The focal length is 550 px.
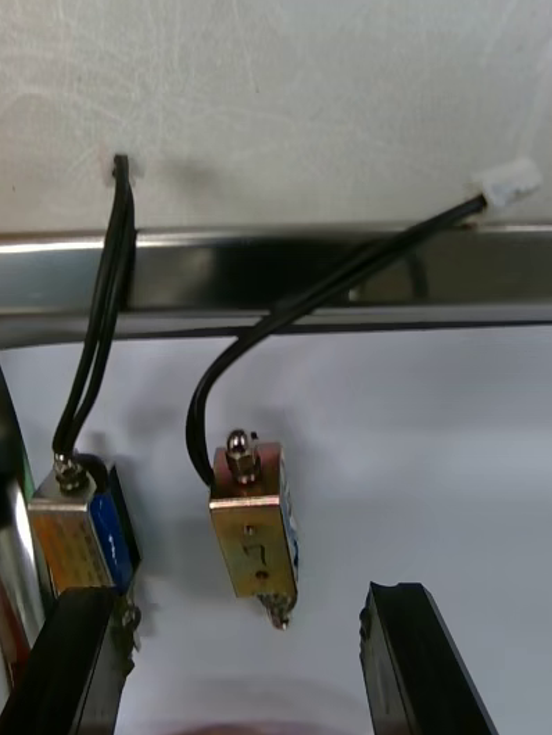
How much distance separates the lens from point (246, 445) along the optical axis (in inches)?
4.19

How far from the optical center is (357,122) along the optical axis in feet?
0.317

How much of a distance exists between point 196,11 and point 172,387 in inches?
2.71

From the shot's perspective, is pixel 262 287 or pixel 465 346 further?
pixel 465 346

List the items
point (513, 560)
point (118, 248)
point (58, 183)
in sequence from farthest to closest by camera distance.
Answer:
1. point (513, 560)
2. point (58, 183)
3. point (118, 248)

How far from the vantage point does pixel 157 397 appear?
11.3cm

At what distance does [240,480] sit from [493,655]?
0.091m

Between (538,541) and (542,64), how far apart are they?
10.3cm

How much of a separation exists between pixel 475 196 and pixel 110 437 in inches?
3.45

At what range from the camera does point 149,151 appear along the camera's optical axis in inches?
3.78

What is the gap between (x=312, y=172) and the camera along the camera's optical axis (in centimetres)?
9.9

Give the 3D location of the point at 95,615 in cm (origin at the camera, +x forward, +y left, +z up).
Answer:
(9.2, 3.1, -4.2)

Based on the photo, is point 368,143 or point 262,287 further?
point 368,143

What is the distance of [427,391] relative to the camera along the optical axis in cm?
11.6

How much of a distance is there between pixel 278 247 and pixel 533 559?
0.107m

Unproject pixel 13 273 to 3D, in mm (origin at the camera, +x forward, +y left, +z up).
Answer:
(73, 36, 13)

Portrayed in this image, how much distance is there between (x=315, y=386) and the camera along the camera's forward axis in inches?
4.49

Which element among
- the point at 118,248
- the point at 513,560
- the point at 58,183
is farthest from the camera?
the point at 513,560

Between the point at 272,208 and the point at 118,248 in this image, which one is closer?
the point at 118,248

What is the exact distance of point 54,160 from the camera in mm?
95

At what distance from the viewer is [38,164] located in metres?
0.095

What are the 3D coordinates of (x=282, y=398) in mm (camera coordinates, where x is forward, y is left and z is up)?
(115, -1, -6)

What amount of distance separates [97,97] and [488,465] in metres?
0.109
